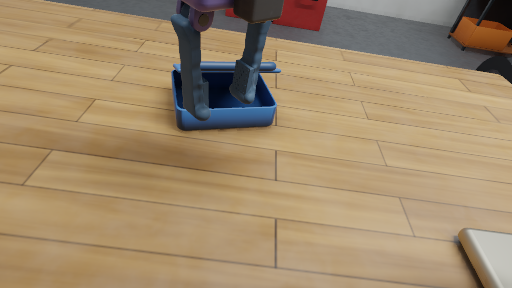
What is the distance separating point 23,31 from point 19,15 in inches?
3.54

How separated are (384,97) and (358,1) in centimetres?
420.1

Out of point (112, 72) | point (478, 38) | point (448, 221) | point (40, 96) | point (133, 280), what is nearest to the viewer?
point (133, 280)

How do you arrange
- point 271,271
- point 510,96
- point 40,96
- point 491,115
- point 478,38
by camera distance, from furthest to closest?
point 478,38 → point 510,96 → point 491,115 → point 40,96 → point 271,271

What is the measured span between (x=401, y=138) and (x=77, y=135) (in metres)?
0.49

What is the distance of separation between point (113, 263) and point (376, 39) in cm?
375.9

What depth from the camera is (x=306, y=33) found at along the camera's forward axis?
10.831 ft

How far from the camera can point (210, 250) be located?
12.29 inches

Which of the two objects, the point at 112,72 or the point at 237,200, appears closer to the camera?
the point at 237,200

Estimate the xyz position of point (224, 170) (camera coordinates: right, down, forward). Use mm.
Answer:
(-41, 35, 400)

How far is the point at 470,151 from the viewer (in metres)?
0.52

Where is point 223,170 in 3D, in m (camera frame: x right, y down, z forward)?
(-0.042, 0.035, 0.400)

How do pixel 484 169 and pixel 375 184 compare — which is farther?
pixel 484 169

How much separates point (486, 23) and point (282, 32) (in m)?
2.56

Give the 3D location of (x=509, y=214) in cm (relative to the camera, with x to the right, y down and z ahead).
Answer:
(34.2, 9.5, 41.4)

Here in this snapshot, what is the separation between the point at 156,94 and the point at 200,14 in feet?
1.04

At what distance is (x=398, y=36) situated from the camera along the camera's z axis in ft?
12.07

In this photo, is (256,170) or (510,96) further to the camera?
(510,96)

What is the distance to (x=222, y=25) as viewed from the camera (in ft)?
10.26

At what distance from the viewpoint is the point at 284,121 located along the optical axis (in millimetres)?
504

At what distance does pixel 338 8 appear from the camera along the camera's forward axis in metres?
4.24

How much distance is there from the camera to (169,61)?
0.60 meters

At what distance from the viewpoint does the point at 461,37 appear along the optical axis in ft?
11.93
